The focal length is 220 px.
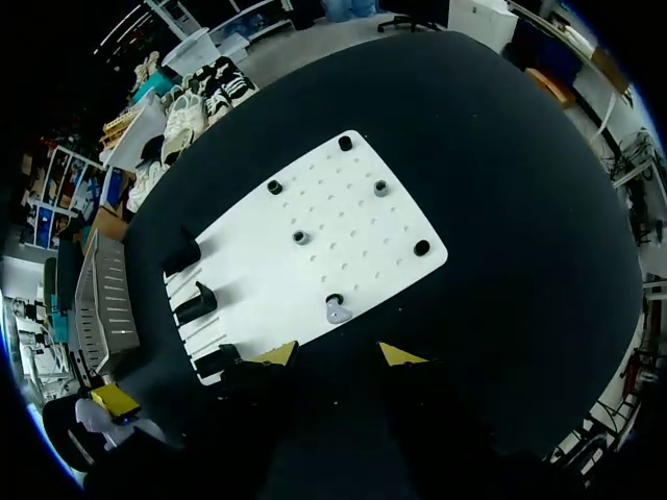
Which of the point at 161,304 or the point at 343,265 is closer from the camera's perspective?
the point at 343,265

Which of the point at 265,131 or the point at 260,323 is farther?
the point at 265,131

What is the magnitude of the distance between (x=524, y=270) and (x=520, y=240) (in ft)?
0.096

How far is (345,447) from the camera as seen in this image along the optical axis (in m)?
0.166

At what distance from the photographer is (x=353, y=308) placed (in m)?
0.176

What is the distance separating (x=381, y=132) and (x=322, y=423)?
11.87 inches

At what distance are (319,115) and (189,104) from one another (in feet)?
2.649

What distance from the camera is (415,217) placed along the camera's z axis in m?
0.175

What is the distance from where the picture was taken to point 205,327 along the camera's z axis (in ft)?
0.672

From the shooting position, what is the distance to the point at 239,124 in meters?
0.246

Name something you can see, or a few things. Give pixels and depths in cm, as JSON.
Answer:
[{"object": "white board", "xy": [262, 266], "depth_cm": 19.7}]

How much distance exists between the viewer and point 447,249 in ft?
0.563

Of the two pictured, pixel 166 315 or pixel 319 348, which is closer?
pixel 319 348

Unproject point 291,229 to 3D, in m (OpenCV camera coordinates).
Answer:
(-0.042, -0.029, 0.195)

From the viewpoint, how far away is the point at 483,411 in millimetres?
143

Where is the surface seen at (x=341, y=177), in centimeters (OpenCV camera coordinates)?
(0.3, -7.7, 19.2)

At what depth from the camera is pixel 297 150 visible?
0.215 metres

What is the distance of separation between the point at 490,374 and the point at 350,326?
144 millimetres
